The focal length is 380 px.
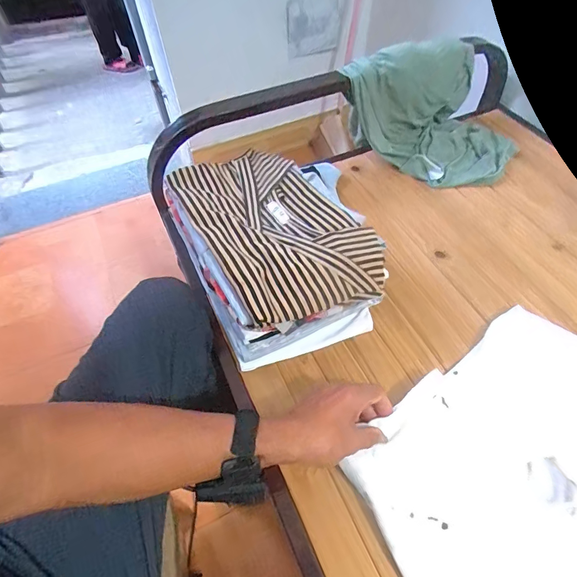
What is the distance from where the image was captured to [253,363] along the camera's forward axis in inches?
19.88

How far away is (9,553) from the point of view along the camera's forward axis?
34.8cm

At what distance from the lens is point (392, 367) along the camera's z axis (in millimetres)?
499

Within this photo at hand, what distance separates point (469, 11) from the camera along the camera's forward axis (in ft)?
4.780

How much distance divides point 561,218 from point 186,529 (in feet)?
2.895

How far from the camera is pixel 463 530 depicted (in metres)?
0.383

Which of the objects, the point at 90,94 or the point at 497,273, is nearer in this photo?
the point at 497,273

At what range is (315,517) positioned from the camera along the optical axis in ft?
1.371

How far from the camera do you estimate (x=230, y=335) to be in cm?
51.9

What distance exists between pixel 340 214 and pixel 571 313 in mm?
368

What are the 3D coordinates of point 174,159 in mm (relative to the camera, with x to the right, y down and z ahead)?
(-199, -225, 661)

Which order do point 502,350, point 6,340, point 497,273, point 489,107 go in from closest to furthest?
point 502,350, point 497,273, point 489,107, point 6,340

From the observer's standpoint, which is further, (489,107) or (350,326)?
(489,107)

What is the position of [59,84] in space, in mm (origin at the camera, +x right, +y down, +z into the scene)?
(-1401, -1248, 2328)

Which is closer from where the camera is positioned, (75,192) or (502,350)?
(502,350)

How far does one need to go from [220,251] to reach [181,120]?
28.6cm

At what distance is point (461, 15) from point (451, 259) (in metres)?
1.364

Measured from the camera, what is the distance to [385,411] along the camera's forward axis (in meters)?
0.442

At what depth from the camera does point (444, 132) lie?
2.577 feet

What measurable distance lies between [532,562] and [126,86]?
2.639m

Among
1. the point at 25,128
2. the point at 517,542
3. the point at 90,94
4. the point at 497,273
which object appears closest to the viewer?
the point at 517,542

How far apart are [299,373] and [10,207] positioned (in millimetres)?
1290

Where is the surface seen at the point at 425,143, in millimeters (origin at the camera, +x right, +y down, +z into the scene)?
(277, -294, 769)
